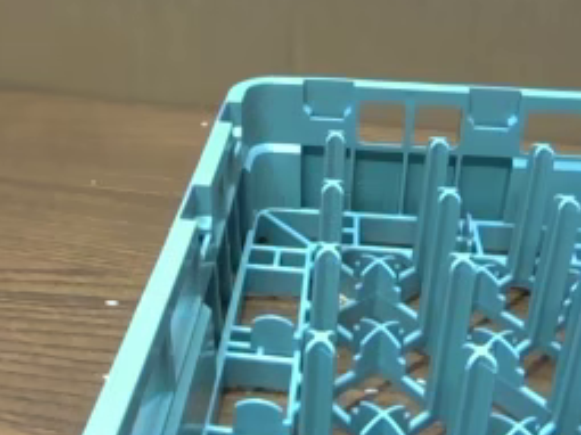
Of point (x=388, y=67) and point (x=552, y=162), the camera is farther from point (x=388, y=67).
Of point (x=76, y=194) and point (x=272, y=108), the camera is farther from point (x=76, y=194).
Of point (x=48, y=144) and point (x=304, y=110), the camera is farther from point (x=48, y=144).
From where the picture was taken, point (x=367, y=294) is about 0.39 m away.
